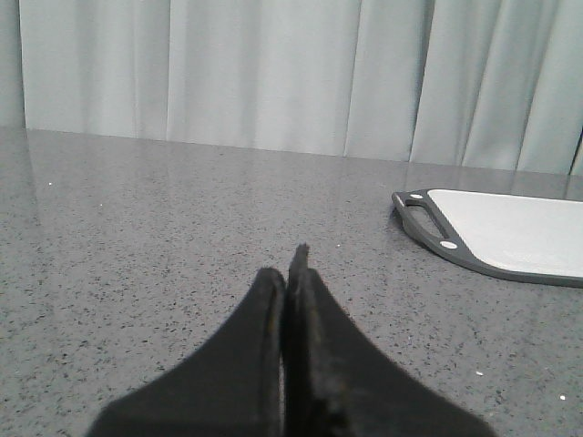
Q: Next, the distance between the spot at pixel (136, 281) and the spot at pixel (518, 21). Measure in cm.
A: 69.9 cm
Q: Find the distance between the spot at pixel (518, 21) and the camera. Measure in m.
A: 0.714 m
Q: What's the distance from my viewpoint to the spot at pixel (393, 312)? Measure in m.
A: 0.317 m
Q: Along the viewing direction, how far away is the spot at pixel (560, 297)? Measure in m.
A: 0.359 m
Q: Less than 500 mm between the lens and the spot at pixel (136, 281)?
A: yes
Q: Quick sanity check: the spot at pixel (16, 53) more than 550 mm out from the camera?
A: yes
